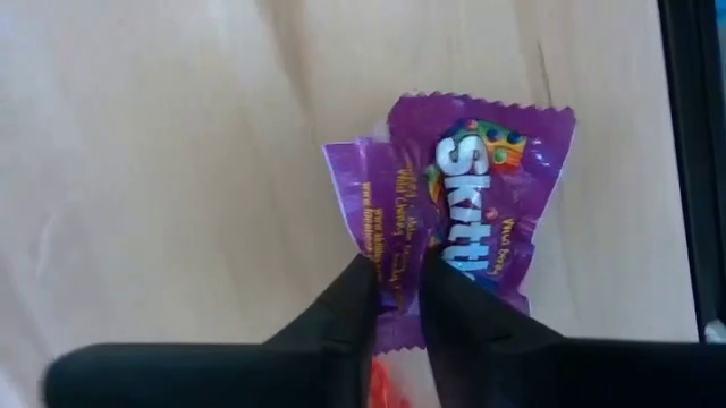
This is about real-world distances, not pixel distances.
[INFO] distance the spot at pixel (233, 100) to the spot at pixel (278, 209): 1.3 inches.
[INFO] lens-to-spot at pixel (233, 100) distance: 4.0 inches.
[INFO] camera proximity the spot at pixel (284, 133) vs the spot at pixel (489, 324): The spot at pixel (489, 324).
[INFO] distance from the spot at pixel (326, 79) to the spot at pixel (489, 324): 3.0 inches.
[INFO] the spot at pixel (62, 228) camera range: 3.9 inches.
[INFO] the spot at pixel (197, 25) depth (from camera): 3.8 inches.
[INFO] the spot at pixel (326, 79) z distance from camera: 4.1 inches.
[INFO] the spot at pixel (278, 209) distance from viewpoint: 4.3 inches.
